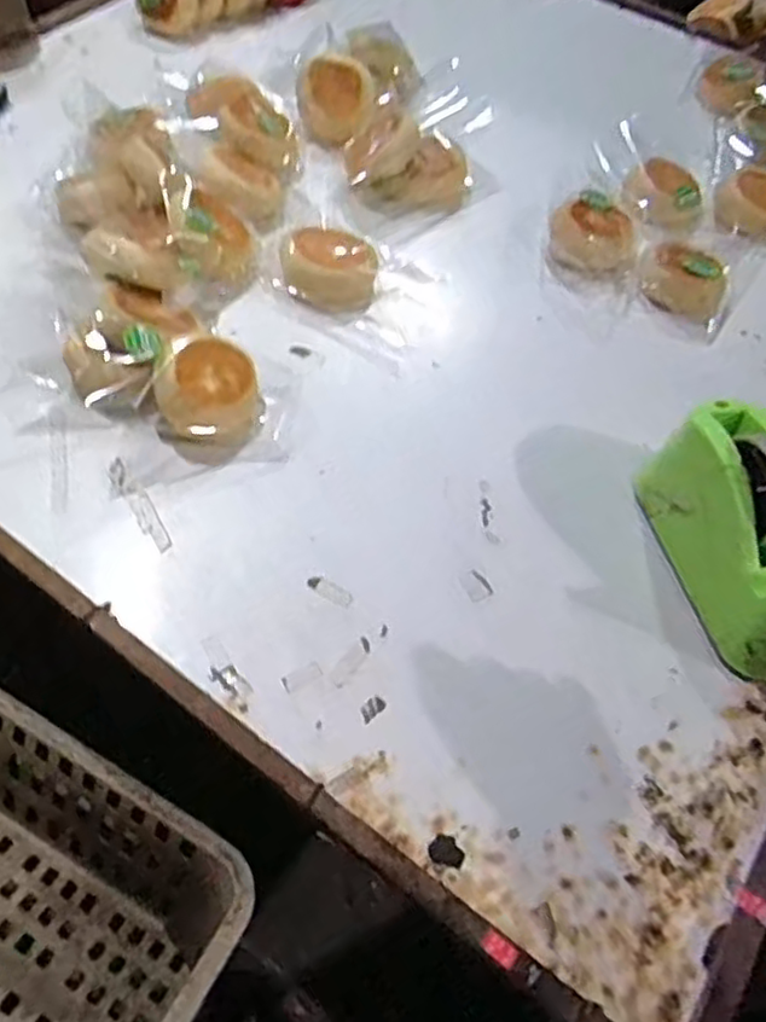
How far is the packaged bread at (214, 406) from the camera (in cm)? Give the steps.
Edge pixels: (207, 334), (207, 462)
True span ≈ 11.0 cm
Apparent span = 462 - 334 = 128 px
Focal length ≈ 780 px
Distance from the camera = focal length * true span / apparent span = 780 * 11.0 / 128 = 67.0 cm
